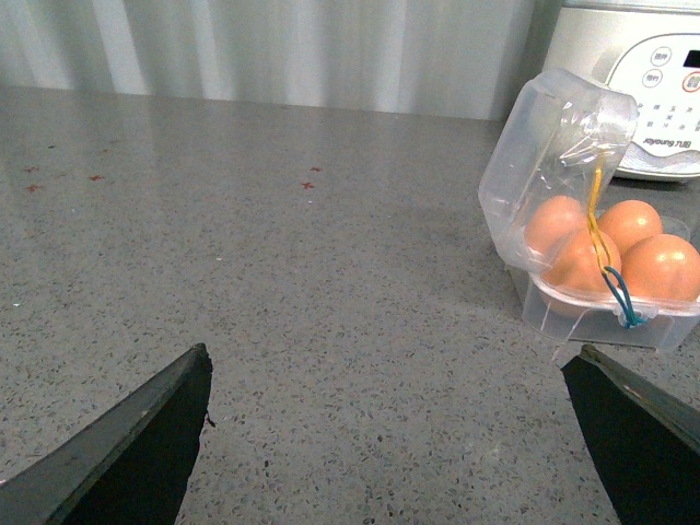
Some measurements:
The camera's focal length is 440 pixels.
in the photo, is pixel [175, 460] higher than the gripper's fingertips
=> no
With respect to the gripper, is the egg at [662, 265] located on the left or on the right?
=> right
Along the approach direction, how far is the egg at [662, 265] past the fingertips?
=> about 12.8 cm
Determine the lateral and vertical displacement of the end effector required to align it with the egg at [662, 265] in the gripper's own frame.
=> right: 16.2 cm / down: 4.7 cm
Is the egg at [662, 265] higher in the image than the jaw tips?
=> yes
